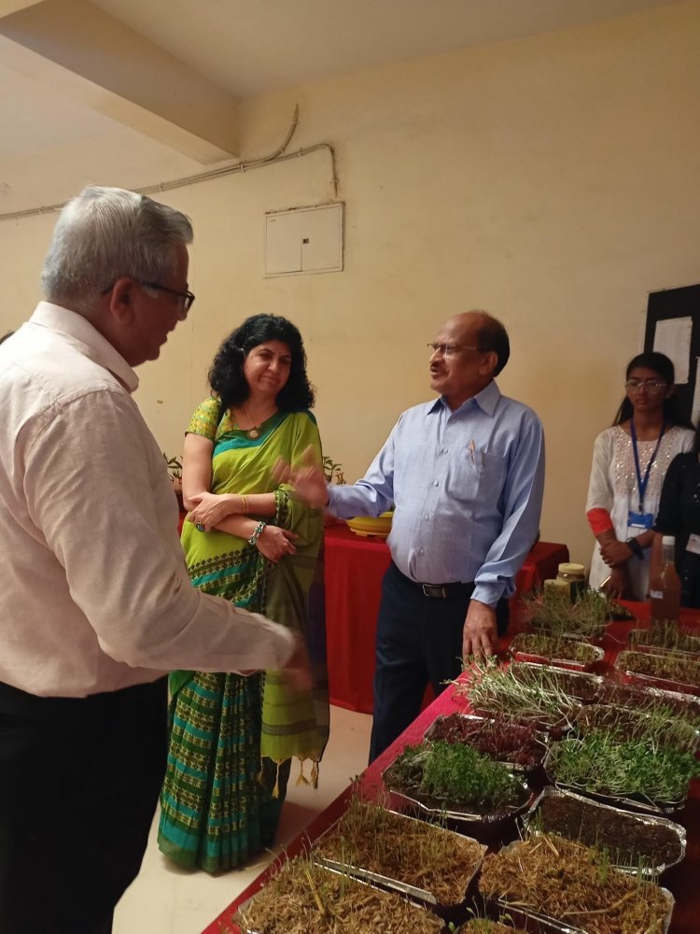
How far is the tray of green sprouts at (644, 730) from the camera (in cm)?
134.3
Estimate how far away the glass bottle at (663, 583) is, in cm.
210.4
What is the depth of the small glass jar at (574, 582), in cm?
249.2
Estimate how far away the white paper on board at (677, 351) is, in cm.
338.3
